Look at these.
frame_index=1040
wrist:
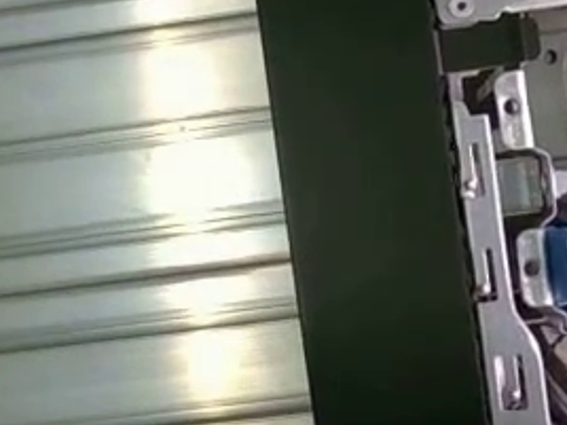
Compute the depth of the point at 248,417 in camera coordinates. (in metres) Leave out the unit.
0.360
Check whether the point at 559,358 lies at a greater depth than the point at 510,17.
yes
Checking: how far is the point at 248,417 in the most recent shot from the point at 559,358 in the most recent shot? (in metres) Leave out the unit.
0.144
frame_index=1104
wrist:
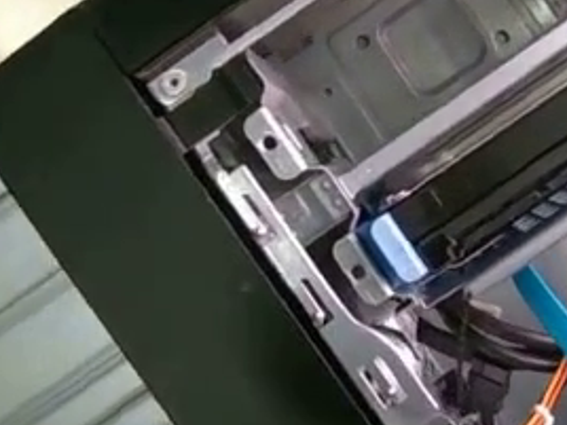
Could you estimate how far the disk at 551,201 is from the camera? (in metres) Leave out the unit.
0.195
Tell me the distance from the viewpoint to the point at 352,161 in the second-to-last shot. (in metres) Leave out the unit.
0.172
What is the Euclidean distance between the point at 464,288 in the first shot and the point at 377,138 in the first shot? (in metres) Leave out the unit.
0.036
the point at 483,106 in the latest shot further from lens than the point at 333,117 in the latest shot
no
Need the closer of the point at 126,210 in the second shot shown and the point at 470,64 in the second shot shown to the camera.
point at 126,210 in the second shot shown
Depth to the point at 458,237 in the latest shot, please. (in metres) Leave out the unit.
0.197
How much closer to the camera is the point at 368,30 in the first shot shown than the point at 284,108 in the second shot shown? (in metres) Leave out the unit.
0.047
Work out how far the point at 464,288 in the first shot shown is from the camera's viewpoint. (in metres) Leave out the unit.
0.170
